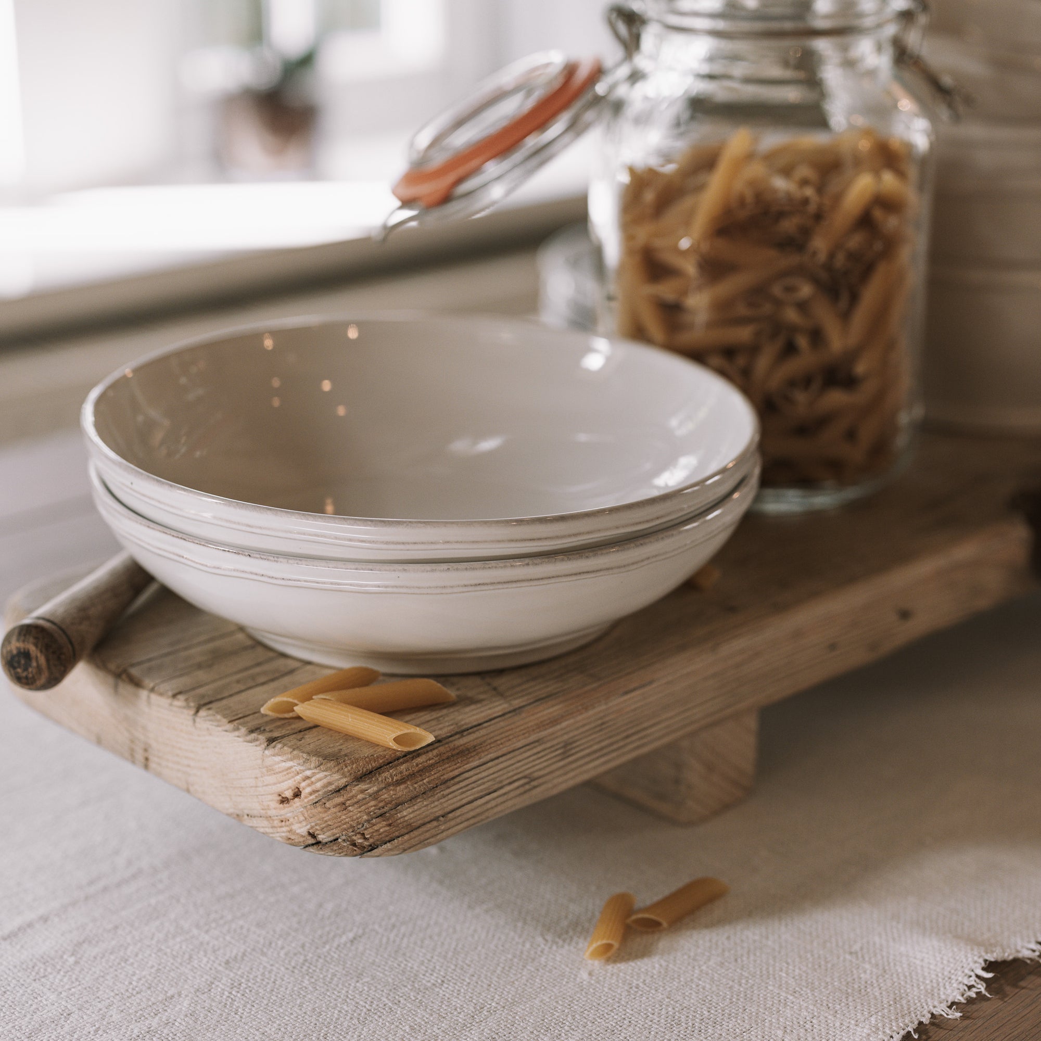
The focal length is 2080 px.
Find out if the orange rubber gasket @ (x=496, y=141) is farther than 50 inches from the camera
No.
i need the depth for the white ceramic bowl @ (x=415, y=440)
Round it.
30 inches.
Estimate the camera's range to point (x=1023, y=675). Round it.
33 inches.
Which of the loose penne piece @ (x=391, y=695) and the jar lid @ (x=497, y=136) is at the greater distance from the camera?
The jar lid.
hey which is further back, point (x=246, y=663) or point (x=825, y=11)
Point (x=825, y=11).
